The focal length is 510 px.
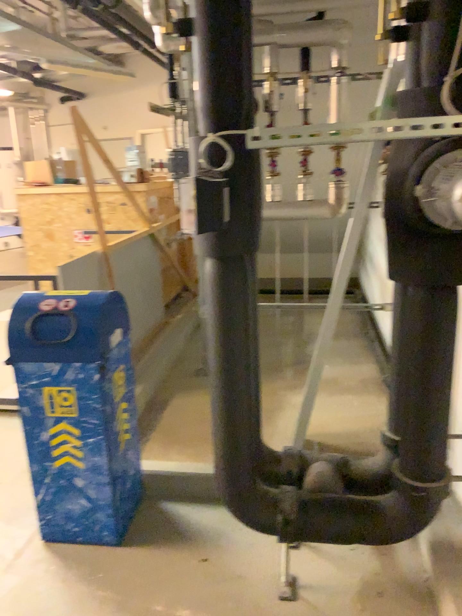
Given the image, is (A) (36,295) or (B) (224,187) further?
(A) (36,295)

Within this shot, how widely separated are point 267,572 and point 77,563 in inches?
30.8

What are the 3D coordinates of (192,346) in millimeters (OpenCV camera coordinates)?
(-324, 391, 4434)

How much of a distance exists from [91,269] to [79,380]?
1735mm

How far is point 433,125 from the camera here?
4.28 ft

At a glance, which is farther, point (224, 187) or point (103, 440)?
point (103, 440)

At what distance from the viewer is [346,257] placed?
2.40 metres

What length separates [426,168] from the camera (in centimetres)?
129

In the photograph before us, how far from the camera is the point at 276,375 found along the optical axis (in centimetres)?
373

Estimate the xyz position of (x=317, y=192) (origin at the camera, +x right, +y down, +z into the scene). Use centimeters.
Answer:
(58, -72, 341)

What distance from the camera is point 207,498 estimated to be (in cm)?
246

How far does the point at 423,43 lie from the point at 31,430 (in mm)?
1951

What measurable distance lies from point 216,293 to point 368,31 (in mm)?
2432

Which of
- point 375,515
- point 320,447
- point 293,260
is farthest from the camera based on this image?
point 293,260

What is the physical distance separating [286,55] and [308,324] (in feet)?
6.16

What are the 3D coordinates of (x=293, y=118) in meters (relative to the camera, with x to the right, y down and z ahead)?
(0.49, -1.41, 3.95)

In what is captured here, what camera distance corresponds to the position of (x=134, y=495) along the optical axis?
240cm

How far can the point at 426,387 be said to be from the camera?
64.1 inches

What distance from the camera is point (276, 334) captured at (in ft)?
13.1

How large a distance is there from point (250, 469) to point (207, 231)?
0.88 m

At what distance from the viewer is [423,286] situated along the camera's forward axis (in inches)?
58.5

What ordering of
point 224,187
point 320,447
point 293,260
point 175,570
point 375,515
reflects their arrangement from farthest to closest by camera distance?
point 293,260, point 320,447, point 175,570, point 375,515, point 224,187

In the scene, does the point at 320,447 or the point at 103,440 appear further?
the point at 320,447
